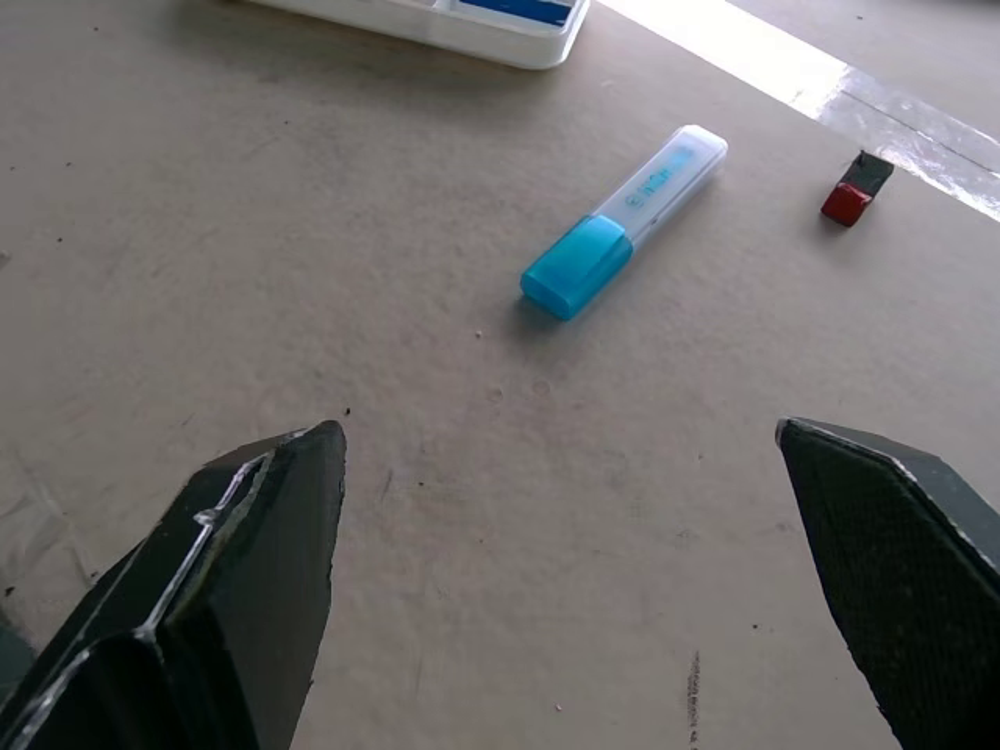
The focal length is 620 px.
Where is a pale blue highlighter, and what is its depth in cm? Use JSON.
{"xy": [574, 269], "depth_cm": 21.7}
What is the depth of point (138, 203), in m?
0.228
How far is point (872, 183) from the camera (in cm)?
25.8
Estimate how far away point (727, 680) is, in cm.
15.5
